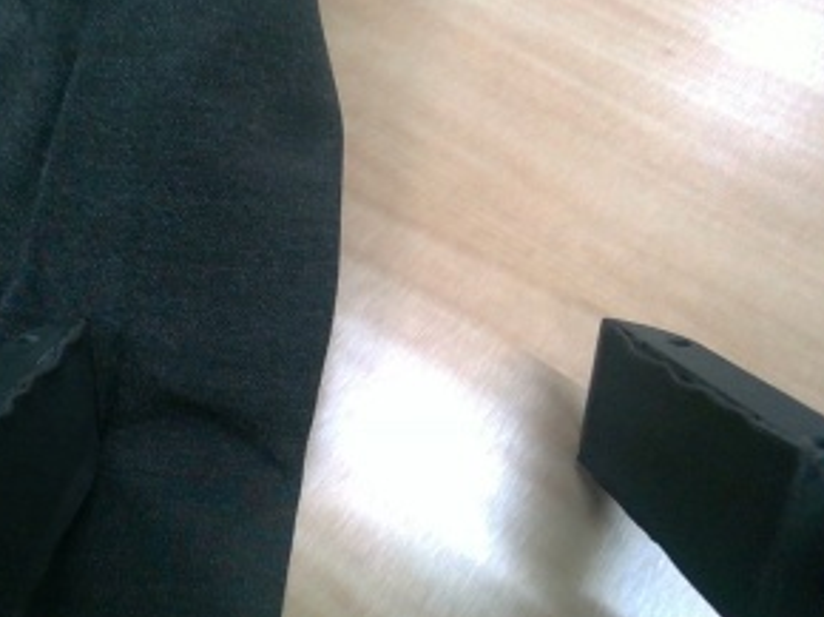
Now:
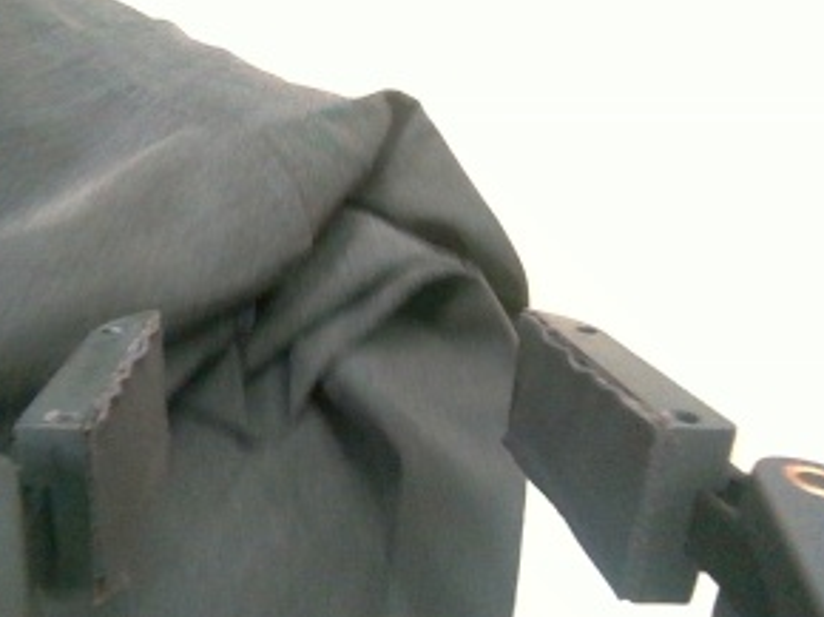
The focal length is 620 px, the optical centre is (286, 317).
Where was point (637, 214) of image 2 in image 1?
[598, 10]
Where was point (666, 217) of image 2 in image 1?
[637, 12]
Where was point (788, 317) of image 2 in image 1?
out of view
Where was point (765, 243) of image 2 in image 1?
[774, 39]
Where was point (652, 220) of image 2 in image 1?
[619, 17]
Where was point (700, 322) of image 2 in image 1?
[710, 157]
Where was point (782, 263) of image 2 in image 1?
[801, 65]
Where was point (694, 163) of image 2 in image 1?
out of view
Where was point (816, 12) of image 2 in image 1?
out of view
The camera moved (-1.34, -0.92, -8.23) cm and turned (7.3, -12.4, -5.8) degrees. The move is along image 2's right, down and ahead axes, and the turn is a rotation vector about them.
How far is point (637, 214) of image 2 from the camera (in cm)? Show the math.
Match in image 1: (598, 10)
Lens distortion: small
Without the rotation = (598, 10) rotated by (-7.3, 12.4, 5.8) degrees = (796, 108)
Shift in x = 796 - 637 = 159 px
Pixels from centre = 796 - 286 = 510 px
Depth = (focal length * move right - pixels from centre * move ahead) / shift = (620 * (-1.34) - 510 * (-8.23)) / 159 = (-830.8 - (-4197.3)) / 159 = 3366.5 / 159 = 21.2 cm
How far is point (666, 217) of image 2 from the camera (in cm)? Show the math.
Match in image 1: (637, 12)
Lens distortion: small
Without the rotation = (637, 12) rotated by (-7.3, 12.4, 5.8) degrees = (846, 111)
Shift in x = 846 - 666 = 180 px
Pixels from centre = 846 - 286 = 560 px
Depth = (focal length * move right - pixels from centre * move ahead) / shift = (620 * (-1.34) - 560 * (-8.23)) / 180 = (-830.8 - (-4608.8)) / 180 = 3778 / 180 = 21.0 cm
